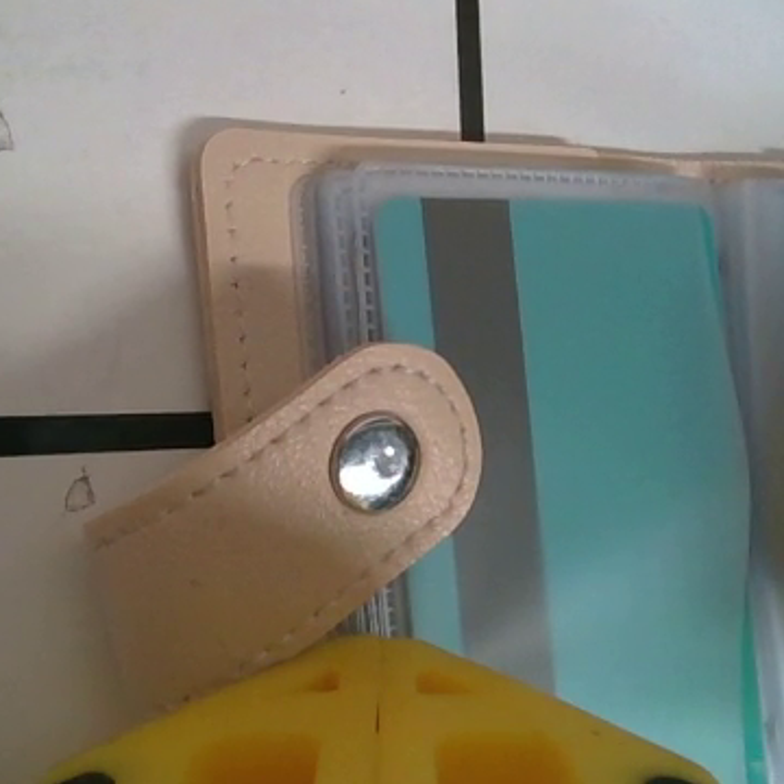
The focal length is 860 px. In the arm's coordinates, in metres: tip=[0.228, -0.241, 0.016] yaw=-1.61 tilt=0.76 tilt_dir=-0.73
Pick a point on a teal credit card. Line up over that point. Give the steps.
Teal credit card: pixel (610, 427)
Where the gripper would land: (339, 663)
Offset right in the picture: about 0.033 m
Offset up in the picture: about 0.027 m
Picture right, in the arm's axes = (cos(yaw), sin(yaw)) = (cos(-1.61), sin(-1.61)) = (-0.039, -0.999)
Picture up, in the arm's axes = (-sin(yaw), cos(yaw)) = (0.999, -0.039)
Move = offset right * picture right + offset up * picture up = 0.033 * (-0.039, -0.999) + 0.027 * (0.999, -0.039) = (0.026, -0.034) m
Goal = tip + move = (0.228, -0.241) + (0.026, -0.034) = (0.254, -0.275) m
Distance to move = sqrt(0.026^2 + (-0.034)^2) = 0.043 m
Lined up before moving (within 0.02 m)? 0.043 >= 0.02, so no
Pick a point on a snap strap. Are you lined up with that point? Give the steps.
Snap strap: pixel (327, 493)
Where the gripper would land: (339, 663)
Offset right in the picture: about -0.011 m
Offset up in the picture: about 0.021 m
Picture right, in the arm's axes = (cos(yaw), sin(yaw)) = (cos(-1.61), sin(-1.61)) = (-0.039, -0.999)
Picture up, in the arm's axes = (-sin(yaw), cos(yaw)) = (0.999, -0.039)
Move = offset right * picture right + offset up * picture up = -0.011 * (-0.039, -0.999) + 0.021 * (0.999, -0.039) = (0.021, 0.010) m
Goal = tip + move = (0.228, -0.241) + (0.021, 0.010) = (0.249, -0.231) m
Distance to move = sqrt(0.021^2 + 0.010^2) = 0.023 m
Lined up (within 0.02 m)? 0.023 >= 0.02, so no
